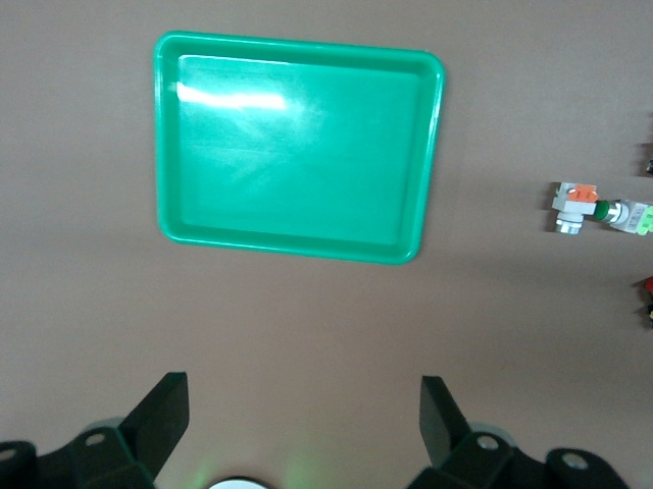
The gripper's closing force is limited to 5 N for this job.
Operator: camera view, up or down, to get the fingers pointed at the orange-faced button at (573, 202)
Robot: up
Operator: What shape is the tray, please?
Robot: It is a rectangle with rounded corners.
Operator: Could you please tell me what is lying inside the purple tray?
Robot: The tray is actually green, and it is empty.
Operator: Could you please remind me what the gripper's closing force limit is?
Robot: 5 N
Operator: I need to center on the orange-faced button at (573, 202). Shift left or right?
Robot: right
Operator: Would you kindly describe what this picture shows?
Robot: An empty green tray lies on a plain greyish-beige surface, with a few small parts at the right edge and two black gripper fingers at the bottom.
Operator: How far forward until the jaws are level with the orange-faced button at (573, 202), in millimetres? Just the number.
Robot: 317
